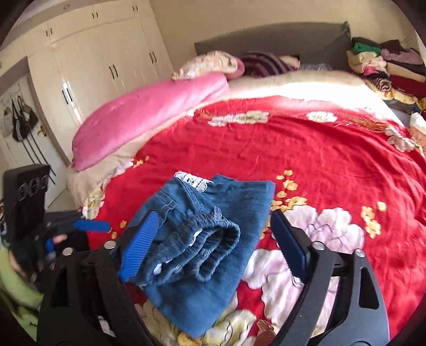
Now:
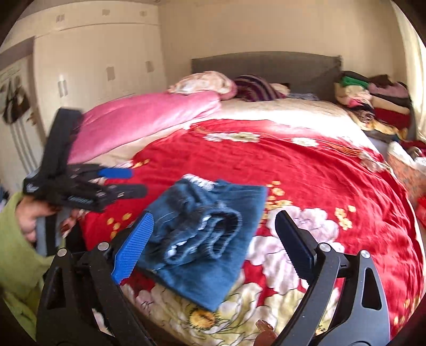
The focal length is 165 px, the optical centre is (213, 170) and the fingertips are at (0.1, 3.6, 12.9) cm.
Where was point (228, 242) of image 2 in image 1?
[219, 262]
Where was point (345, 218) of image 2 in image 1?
[373, 220]
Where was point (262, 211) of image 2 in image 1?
[266, 217]
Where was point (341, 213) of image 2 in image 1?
[369, 213]
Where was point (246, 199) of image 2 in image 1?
[246, 202]
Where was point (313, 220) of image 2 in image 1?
[332, 226]
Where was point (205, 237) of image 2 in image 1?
[194, 255]
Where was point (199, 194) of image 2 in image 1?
[191, 197]
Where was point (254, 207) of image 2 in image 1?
[255, 214]
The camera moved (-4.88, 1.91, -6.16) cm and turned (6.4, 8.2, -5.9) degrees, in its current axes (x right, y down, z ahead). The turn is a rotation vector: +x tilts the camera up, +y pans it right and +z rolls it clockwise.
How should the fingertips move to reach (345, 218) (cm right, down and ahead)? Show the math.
In image 1: (373, 220)
Lens distortion: too large to triangulate
Estimated depth ≈ 21.3 cm
Right of the camera ≈ 23.4 cm
Down from the camera ≈ 8.4 cm
From the fingertips = (right, down, depth) − fingertips = (23.4, 8.4, 21.3) − (0.1, 3.6, 12.9) = (23.3, 4.8, 8.4) cm
If I closed now, would that point be between the fingertips? no
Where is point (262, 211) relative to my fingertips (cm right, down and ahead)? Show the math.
In image 1: (266, 217)
Lens distortion: small
With the camera's turn undone = (266, 217) rotated by (-6.4, -8.2, 5.9) degrees = (237, 240)
Disparity in y = 240 − 211 = 29 px
Pixels from centre = 240 − 170 = 70 px
Depth = (focal length × move down − pixels from centre × move ahead) / disparity = (165 × 1.91 − 70 × (-6.16)) / 29 = (315.15 − (-431.2)) / 29 = 746.35 / 29 = 25.7 cm
Right of the camera ≈ 8.0 cm
Down from the camera ≈ 6.8 cm
From the fingertips = (right, down, depth) − fingertips = (8.0, 6.8, 25.7) − (0.1, 3.6, 12.9) = (7.9, 3.2, 12.8) cm
If I closed now, would that point be between the fingertips? no
